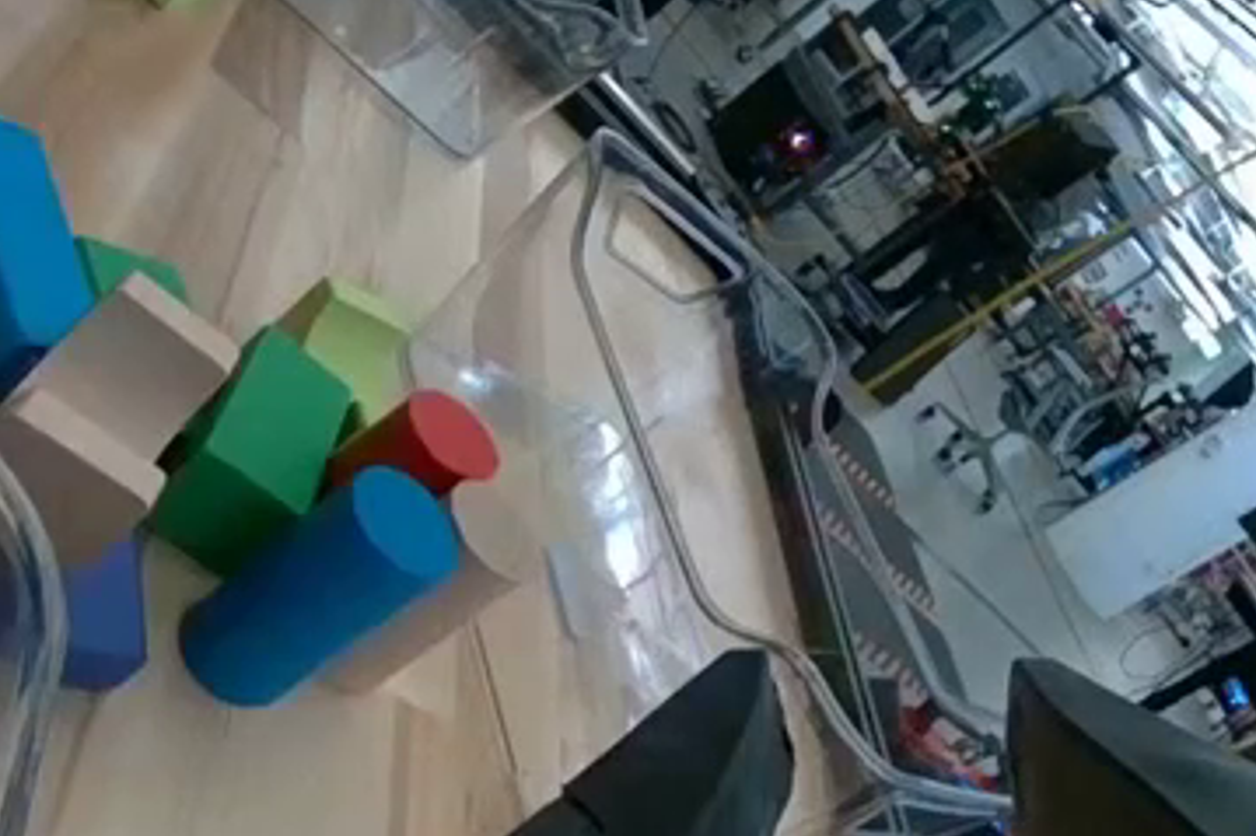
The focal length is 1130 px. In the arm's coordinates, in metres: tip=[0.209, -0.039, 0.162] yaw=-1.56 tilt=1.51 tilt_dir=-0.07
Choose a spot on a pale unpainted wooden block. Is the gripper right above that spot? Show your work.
Pale unpainted wooden block: pixel (138, 365)
Where the gripper would land: below the image
Gap right in the image ≈ -0.081 m
Gap up in the image ≈ 0.145 m
Image right, in the arm's axes = (cos(yaw), sin(yaw)) = (cos(-1.56), sin(-1.56)) = (0.011, -1.000)
Image up, in the arm's axes = (-sin(yaw), cos(yaw)) = (1.000, 0.011)
Move = gap right × image right + gap up × image up = -0.081 × (0.011, -1.000) + 0.145 × (1.000, 0.011) = (0.144, 0.083) m
New position = tip + move = (0.209, -0.039) + (0.144, 0.083) = (0.353, 0.044) m
Distance to move = √(0.144² + 0.083²) = 0.166 m
Lined up (within 0.02 m)? 0.166 ≥ 0.02, so no
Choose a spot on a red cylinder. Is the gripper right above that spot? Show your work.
Red cylinder: pixel (428, 435)
Where the gripper would land: below the image
Gap right in the image ≈ -0.027 m
Gap up in the image ≈ 0.173 m
Image right, in the arm's axes = (cos(yaw), sin(yaw)) = (cos(-1.56), sin(-1.56)) = (0.011, -1.000)
Image up, in the arm's axes = (-sin(yaw), cos(yaw)) = (1.000, 0.011)
Move = gap right × image right + gap up × image up = -0.027 × (0.011, -1.000) + 0.173 × (1.000, 0.011) = (0.173, 0.029) m
New position = tip + move = (0.209, -0.039) + (0.173, 0.029) = (0.382, -0.010) m
Distance to move = √(0.173² + 0.029²) = 0.175 m
Lined up (within 0.02 m)? 0.175 ≥ 0.02, so no
